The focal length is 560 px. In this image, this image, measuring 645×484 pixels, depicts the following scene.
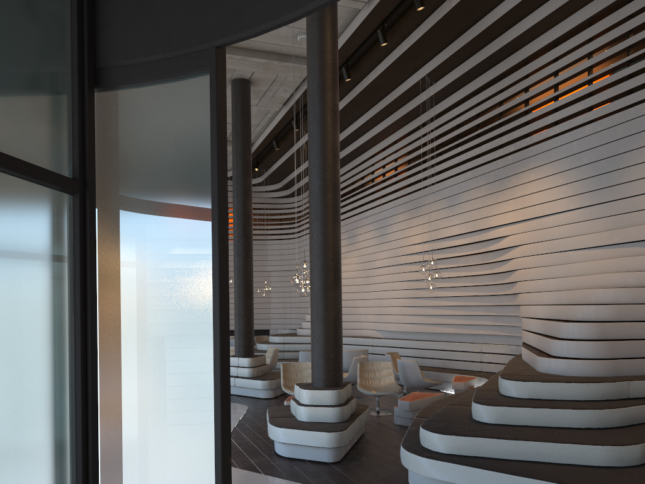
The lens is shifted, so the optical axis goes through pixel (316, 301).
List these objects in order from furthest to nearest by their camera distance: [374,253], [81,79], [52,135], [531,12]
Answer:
1. [374,253]
2. [531,12]
3. [81,79]
4. [52,135]

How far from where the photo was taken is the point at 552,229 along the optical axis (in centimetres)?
771

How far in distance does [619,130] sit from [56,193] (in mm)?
6883

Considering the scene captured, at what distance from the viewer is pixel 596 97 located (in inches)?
275

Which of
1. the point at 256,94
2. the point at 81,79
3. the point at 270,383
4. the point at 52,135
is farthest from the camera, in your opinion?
the point at 256,94

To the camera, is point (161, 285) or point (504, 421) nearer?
point (161, 285)

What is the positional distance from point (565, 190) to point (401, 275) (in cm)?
474

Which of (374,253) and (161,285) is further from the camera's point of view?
(374,253)

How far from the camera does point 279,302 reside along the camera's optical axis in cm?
1882

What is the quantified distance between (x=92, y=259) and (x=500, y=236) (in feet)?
26.0

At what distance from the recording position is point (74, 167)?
1.78 m

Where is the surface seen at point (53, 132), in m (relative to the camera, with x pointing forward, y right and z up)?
(1.68, -0.80, 0.52)

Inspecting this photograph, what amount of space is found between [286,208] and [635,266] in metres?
13.9

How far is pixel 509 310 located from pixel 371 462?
190 inches

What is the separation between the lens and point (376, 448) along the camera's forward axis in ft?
21.1

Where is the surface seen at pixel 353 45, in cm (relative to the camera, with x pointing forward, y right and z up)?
(918, 61, 424)

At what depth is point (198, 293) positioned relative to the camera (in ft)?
5.83

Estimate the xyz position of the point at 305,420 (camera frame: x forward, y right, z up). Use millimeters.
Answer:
(6207, -122, -1324)

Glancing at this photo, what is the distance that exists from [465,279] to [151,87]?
9.02 meters

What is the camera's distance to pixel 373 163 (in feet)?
43.6

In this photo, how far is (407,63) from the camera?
9474 mm

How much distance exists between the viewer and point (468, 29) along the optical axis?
27.3 feet

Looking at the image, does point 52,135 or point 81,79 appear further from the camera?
point 81,79
